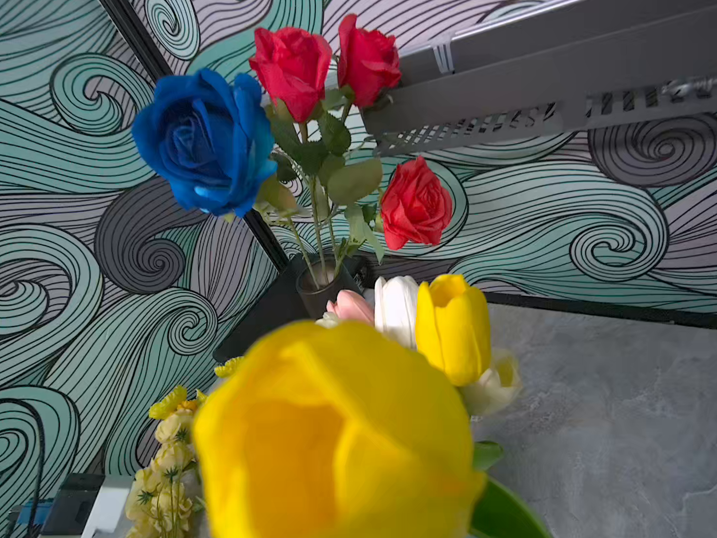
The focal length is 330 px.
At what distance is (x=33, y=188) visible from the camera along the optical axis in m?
0.501

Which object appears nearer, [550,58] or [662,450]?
[550,58]

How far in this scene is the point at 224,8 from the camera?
19.94 inches

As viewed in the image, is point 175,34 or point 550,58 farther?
point 175,34

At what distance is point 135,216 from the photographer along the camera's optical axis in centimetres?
60.6

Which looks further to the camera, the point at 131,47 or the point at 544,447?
the point at 131,47

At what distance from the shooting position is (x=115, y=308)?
588mm

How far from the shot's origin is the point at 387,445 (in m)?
0.061

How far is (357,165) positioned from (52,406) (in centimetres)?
60.3

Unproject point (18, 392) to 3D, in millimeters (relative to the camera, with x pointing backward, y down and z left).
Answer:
(-499, 167, 491)

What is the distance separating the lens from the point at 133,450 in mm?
623

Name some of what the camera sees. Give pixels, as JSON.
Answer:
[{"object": "yellow tulip", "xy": [338, 448]}, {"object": "white tulip", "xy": [396, 308]}]

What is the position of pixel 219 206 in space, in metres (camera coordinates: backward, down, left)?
(-0.170, -0.030, 0.070)

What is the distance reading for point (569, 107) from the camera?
9.73 inches

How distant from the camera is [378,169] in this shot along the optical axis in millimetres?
281

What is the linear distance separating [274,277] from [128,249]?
0.327 metres

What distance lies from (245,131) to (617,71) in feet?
0.822

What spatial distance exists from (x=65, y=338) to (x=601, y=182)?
81.6 centimetres
